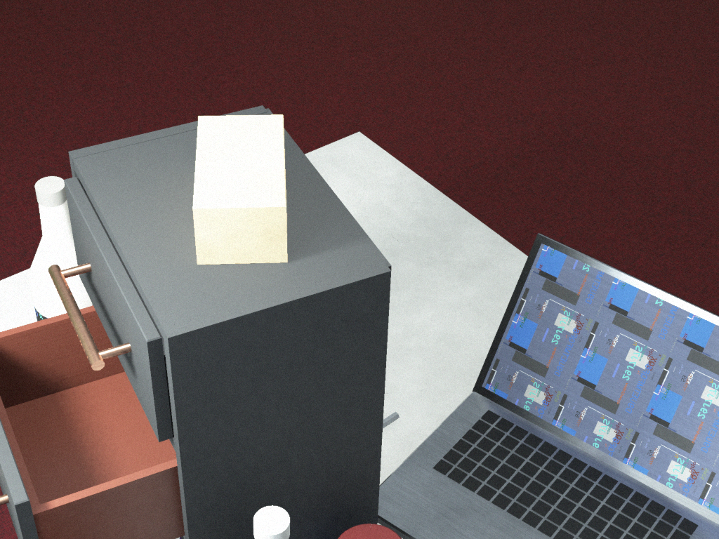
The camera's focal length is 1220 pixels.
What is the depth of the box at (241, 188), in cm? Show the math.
Real span ≈ 7.2 cm
Endpoints: (194, 190), (285, 188)
Apparent span = √((285 − 194)² + (190 − 188)²) = 91 px
Distance from the camera = focal length × real span ÷ apparent span = 1220 × 7.2 ÷ 91 = 96.5 cm
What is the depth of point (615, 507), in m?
1.302
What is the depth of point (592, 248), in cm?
275.6
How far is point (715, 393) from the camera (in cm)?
128.9
